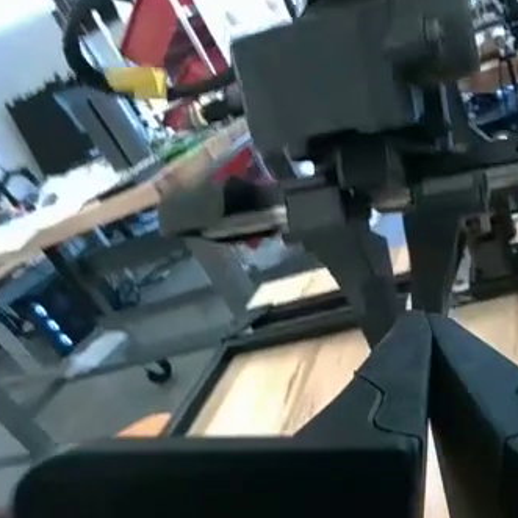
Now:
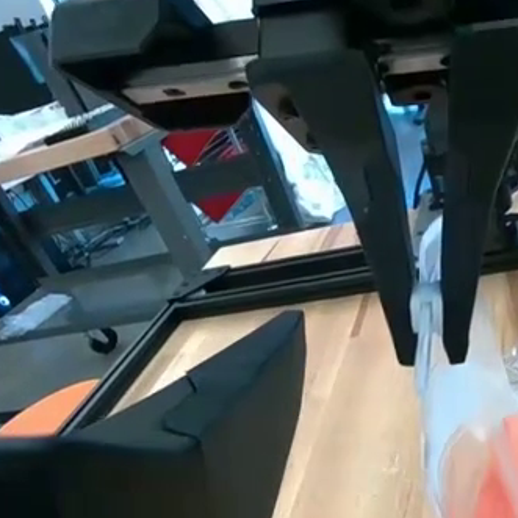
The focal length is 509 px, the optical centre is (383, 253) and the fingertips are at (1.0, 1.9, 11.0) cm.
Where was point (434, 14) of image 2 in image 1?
[394, 188]
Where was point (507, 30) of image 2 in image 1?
[444, 195]
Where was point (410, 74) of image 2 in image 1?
[389, 208]
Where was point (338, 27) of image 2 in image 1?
[336, 199]
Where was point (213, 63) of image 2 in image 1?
[259, 214]
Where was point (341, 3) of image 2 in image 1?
[336, 185]
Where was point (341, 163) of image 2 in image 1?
[345, 279]
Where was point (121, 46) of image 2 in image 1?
[204, 223]
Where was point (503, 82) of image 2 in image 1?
[441, 226]
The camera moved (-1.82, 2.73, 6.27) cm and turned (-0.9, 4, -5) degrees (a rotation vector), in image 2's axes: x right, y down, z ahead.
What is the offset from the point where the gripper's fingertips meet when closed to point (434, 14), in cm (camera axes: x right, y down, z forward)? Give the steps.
Match in image 1: (394, 188)
Lens distortion: small
Without the rotation = (394, 188) rotated by (0.9, -4, 5) degrees = (364, 179)
Disparity in y = 179 - 14 = 165 px
Pixels from centre = 179 - 253 = -74 px
Depth = (focal length * move down - pixels from centre * move ahead) / disparity = (509 * 2.73 - (-74) * 6.27) / 165 = (1389.57 - (-463.98)) / 165 = 1853.55 / 165 = 11.2 cm
Right of the camera = (x - centre x) * depth / focal length = (434 - 383) * 11.2 / 509 = 1.1 cm
Down from the camera = (y - centre y) * depth / focal length = (14 - 253) * 11.2 / 509 = -5.3 cm
Offset = (right, down, depth) - fingertips = (1.1, -5.3, 11.2) - (1.0, 1.9, 11.0) = (0.1, -7.2, 0.2) cm
Between the fingers? no
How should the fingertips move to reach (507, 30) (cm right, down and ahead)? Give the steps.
Match in image 1: (444, 195)
Lens distortion: small
Without the rotation = (444, 195) rotated by (0.9, -4, 5) degrees = (413, 191)
Disparity in y = 191 - 30 = 161 px
Pixels from centre = 191 - 253 = -62 px
Depth = (focal length * move down - pixels from centre * move ahead) / disparity = (509 * 2.73 - (-62) * 6.27) / 161 = (1389.57 - (-388.74)) / 161 = 1778.31 / 161 = 11.0 cm
Right of the camera = (x - centre x) * depth / focal length = (507 - 383) * 11.0 / 509 = 2.7 cm
Down from the camera = (y - centre y) * depth / focal length = (30 - 253) * 11.0 / 509 = -4.8 cm
Offset = (right, down, depth) - fingertips = (2.7, -4.8, 11.0) - (1.0, 1.9, 11.0) = (1.7, -6.7, 0.0) cm
Between the fingers? no
